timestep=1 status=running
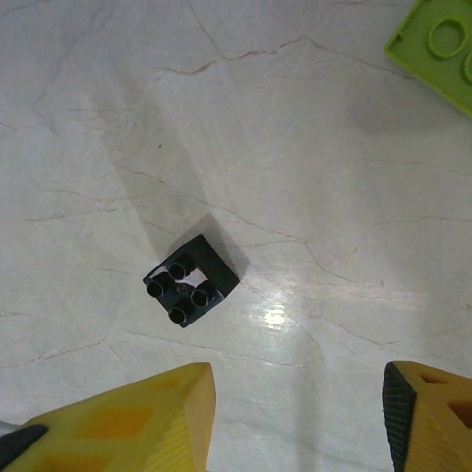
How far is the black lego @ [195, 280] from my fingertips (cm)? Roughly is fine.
10
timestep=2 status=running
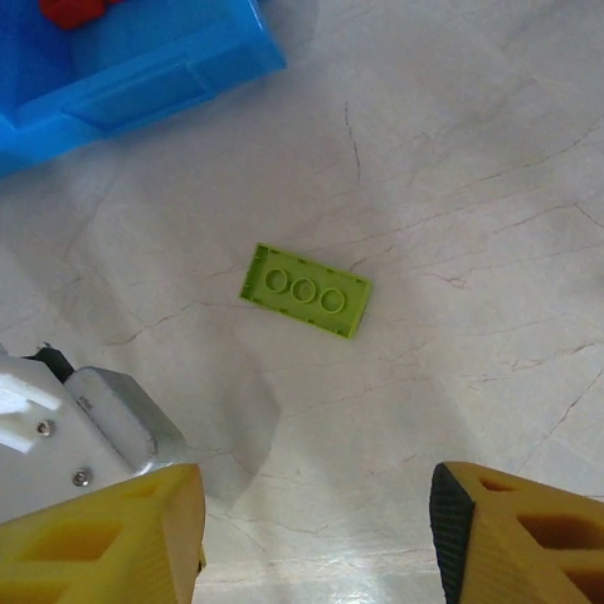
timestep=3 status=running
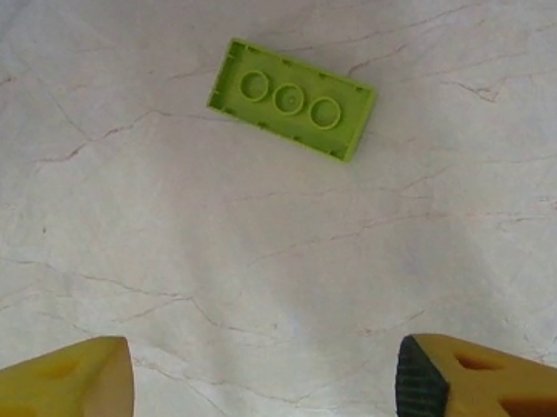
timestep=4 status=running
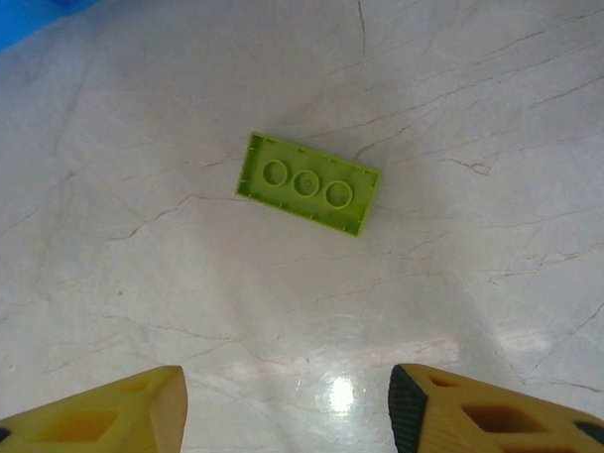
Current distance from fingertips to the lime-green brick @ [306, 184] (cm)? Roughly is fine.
11
